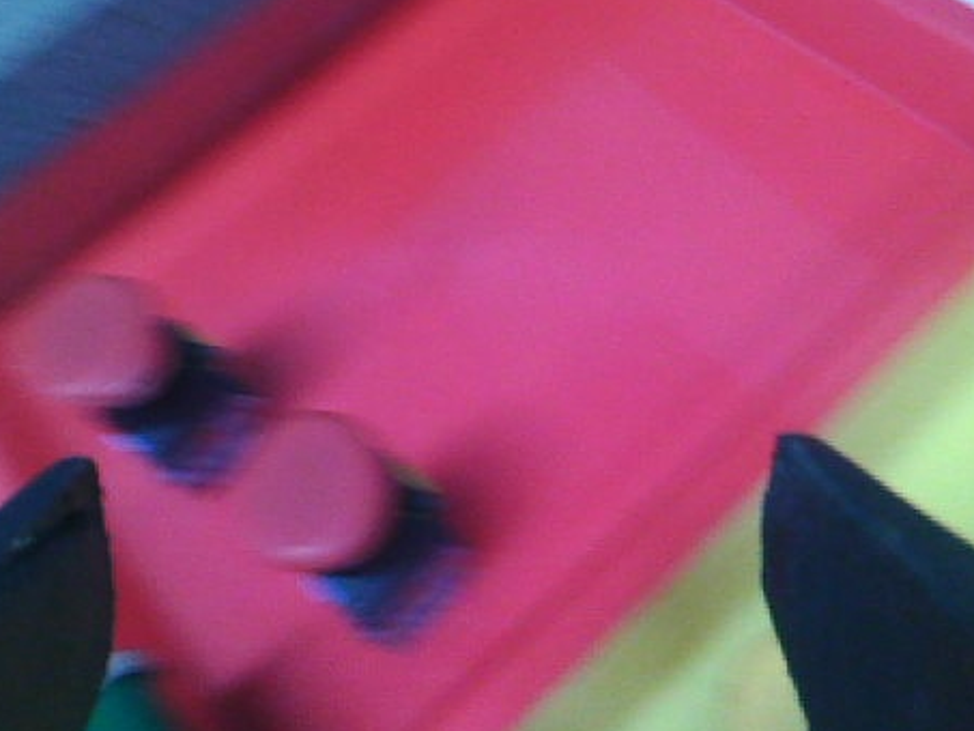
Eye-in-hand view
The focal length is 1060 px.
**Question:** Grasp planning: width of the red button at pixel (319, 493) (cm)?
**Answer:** 3.7 cm

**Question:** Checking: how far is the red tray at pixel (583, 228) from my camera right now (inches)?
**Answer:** 13.8 in

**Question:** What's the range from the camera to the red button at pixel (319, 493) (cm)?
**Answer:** 24.3 cm

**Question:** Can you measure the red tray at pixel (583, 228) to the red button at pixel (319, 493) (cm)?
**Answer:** 14.5 cm

